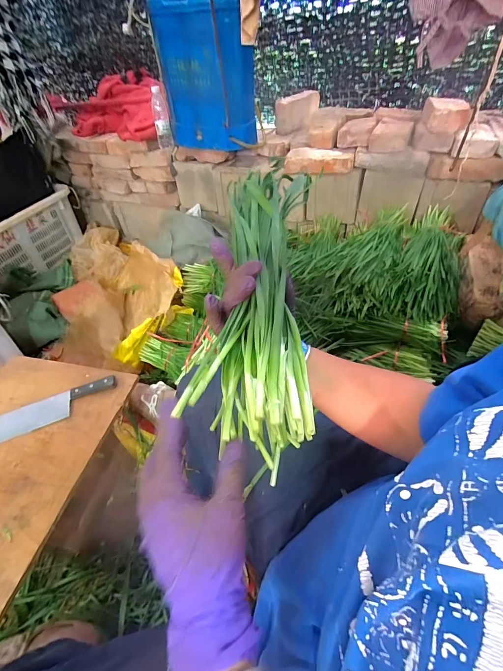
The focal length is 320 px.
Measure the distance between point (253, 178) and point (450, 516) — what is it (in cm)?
45.3

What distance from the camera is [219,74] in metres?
1.09

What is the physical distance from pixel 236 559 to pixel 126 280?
142.3 cm

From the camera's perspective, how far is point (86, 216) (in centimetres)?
180.6

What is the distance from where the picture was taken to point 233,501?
239mm

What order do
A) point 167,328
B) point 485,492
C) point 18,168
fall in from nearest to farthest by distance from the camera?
point 485,492
point 167,328
point 18,168

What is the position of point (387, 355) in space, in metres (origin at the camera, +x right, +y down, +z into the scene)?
(0.390, 0.057, 0.915)

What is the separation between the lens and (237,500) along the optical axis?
0.796 ft

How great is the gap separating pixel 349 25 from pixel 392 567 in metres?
1.64

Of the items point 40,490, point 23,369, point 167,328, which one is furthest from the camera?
point 167,328

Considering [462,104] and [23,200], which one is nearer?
[462,104]

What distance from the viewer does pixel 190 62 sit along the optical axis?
1186 millimetres

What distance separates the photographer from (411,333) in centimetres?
89.2

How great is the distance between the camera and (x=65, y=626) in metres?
0.60

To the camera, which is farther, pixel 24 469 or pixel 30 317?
pixel 30 317

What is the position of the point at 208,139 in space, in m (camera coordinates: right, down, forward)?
(-0.175, -0.801, 1.305)

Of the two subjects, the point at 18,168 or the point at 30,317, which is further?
the point at 18,168

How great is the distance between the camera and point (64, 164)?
5.550 ft

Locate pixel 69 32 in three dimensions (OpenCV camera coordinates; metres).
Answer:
(-0.953, -1.588, 1.674)

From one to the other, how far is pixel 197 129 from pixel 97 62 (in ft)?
3.41

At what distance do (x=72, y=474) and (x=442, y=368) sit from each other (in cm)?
90.3

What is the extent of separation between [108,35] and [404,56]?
1443 millimetres

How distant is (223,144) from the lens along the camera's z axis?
1309 mm
